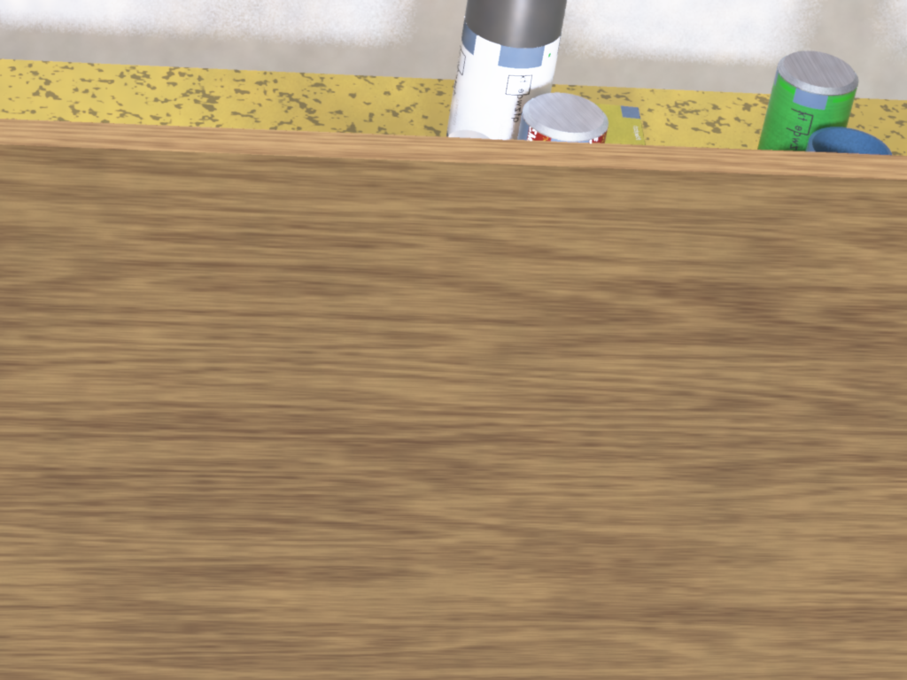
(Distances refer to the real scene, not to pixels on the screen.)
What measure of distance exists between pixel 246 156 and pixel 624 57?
1.352 meters

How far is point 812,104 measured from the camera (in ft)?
6.392

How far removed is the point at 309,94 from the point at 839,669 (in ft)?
3.107

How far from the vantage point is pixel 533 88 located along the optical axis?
1899mm

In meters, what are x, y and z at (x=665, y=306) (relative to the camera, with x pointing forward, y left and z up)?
(1.101, -0.095, 0.015)

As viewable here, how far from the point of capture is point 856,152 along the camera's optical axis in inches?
77.00

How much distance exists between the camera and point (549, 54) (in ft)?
6.199

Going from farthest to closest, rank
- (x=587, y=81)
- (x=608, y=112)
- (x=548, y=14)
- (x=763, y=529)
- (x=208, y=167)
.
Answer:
(x=587, y=81)
(x=608, y=112)
(x=548, y=14)
(x=763, y=529)
(x=208, y=167)

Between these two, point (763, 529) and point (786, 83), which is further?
point (786, 83)

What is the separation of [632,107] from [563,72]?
11.92 inches

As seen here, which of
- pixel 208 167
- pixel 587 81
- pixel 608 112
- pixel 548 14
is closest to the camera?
pixel 208 167

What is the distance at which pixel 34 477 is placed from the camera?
1111mm

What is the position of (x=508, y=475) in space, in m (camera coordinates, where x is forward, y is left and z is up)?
(1.149, -0.026, -0.063)

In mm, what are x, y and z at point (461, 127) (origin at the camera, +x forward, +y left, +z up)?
(1929, -6, 167)

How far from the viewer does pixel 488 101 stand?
1901 millimetres

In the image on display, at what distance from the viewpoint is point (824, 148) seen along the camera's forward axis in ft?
6.407

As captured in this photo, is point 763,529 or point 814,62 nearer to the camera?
point 763,529

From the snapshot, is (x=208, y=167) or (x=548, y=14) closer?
(x=208, y=167)

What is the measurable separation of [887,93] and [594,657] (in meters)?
1.291

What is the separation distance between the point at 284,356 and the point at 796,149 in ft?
3.167

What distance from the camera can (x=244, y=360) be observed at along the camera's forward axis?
3.568 feet

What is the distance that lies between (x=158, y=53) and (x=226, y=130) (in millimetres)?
1256

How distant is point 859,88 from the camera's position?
239.7 cm
